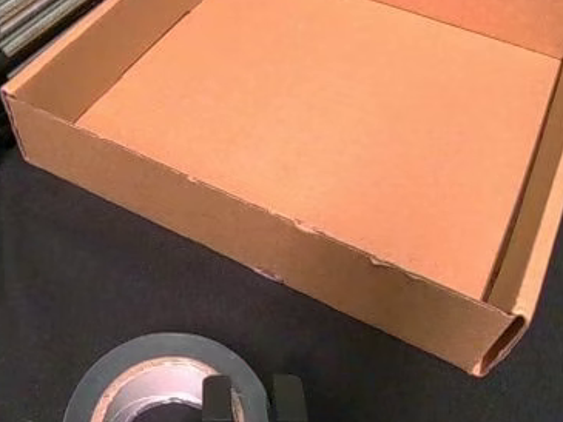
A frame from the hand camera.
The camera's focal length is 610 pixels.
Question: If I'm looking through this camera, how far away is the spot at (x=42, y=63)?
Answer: It's roughly 237 millimetres from the lens.

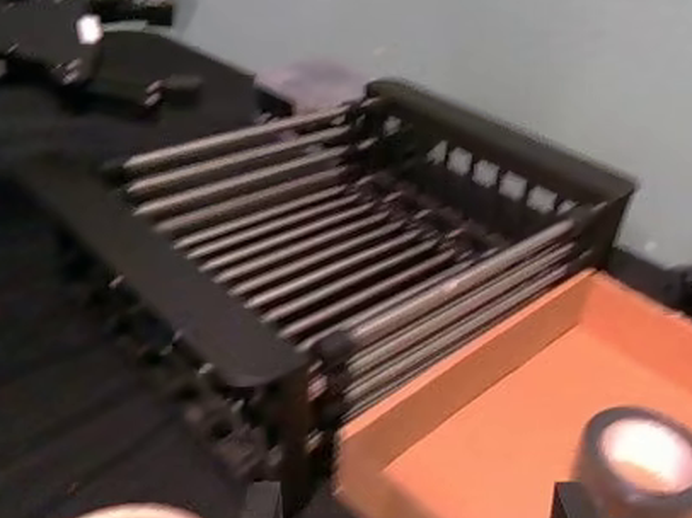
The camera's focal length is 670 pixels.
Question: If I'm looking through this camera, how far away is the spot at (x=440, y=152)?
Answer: It's roughly 484 millimetres from the lens.

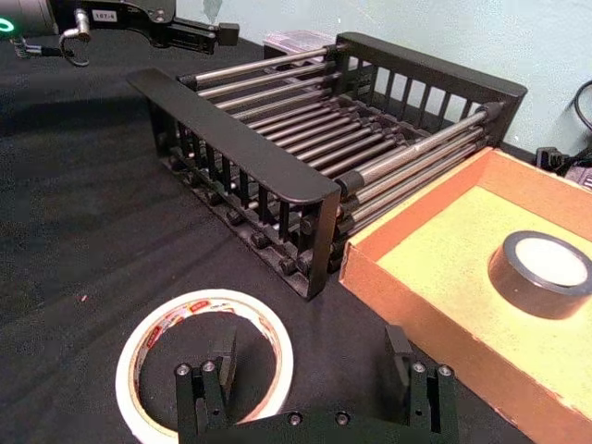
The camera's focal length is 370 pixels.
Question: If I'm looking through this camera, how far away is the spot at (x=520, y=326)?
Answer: It's roughly 232 millimetres from the lens.

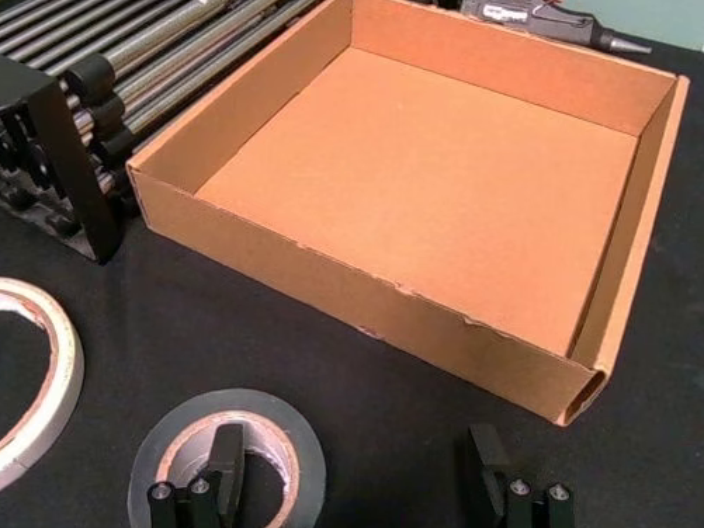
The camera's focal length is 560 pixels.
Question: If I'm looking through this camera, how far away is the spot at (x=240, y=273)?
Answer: It's roughly 245 millimetres from the lens.

